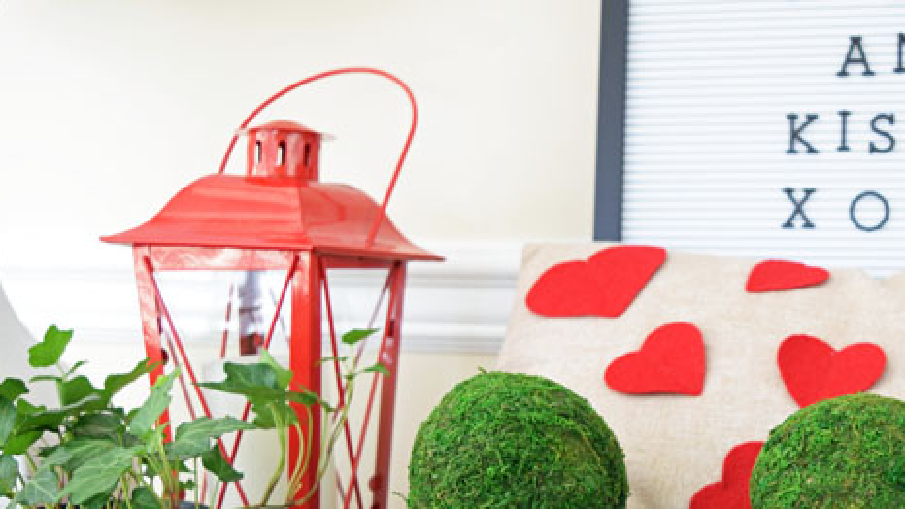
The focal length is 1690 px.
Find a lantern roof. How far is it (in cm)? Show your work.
Position in the image: (278, 208)
Edges: (107, 236), (437, 255)
Size in the image = √((437 - 107)² + (255 - 236)²) = 331 px
Physical size ≈ 17.7 cm
Distance = focal length × physical size / size in the image = 1690 × 17.7 / 331 = 90.4 cm
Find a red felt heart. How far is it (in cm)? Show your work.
Position in the image: (595, 282)
Edges: (527, 305), (667, 257)
Size in the image = √((667 - 527)² + (305 - 257)²) = 148 px
Physical size ≈ 8.0 cm
Distance = focal length × physical size / size in the image = 1690 × 8.0 / 148 = 91.4 cm
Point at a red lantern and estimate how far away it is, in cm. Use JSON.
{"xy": [296, 313], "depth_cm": 89.2}
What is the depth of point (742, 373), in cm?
84.9
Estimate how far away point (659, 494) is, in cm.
81.5
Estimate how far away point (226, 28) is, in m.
1.21
